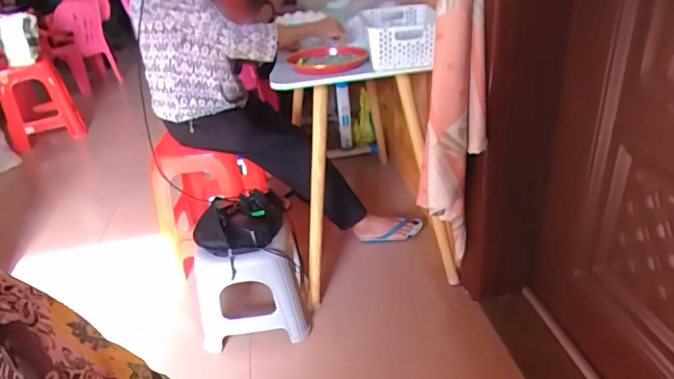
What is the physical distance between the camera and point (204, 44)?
4.303ft

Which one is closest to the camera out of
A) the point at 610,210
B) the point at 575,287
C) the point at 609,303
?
the point at 610,210

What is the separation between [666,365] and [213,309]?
1110mm

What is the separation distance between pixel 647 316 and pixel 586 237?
23.1 centimetres

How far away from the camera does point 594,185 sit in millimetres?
1100

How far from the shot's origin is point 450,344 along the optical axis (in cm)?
154.8

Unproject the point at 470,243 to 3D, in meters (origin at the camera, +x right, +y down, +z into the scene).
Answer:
(0.423, 0.172, 1.525)

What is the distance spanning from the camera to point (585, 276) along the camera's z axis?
4.087 feet

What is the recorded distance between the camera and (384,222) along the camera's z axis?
181.0 cm

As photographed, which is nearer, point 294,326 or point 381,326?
point 294,326

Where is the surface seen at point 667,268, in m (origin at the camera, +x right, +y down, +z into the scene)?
(0.624, 0.149, 0.908)

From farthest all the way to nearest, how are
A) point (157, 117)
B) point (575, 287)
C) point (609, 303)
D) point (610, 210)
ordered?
point (157, 117)
point (575, 287)
point (609, 303)
point (610, 210)

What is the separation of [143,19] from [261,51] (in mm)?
340

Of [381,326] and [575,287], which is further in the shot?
[381,326]

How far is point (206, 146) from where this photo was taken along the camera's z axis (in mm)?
1490

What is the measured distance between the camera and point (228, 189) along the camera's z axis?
152.1cm

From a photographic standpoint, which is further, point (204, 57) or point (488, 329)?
point (488, 329)

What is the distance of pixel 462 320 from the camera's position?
1542 millimetres

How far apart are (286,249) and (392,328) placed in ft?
1.925

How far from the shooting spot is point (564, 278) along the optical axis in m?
1.334

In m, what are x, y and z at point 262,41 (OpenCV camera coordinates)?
(-0.193, -0.384, 1.245)

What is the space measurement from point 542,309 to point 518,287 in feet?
0.312

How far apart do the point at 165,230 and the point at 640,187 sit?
1358 millimetres
